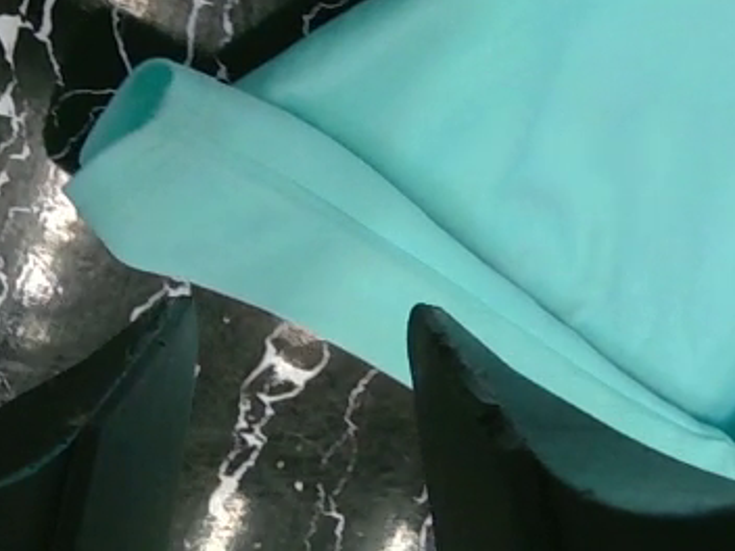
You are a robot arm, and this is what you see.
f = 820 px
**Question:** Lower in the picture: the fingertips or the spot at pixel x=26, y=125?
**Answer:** the fingertips

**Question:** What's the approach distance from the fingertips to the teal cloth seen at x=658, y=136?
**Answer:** 145 mm

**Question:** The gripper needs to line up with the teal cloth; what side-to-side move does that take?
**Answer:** right 135 mm

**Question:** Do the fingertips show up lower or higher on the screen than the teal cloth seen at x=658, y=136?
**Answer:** lower

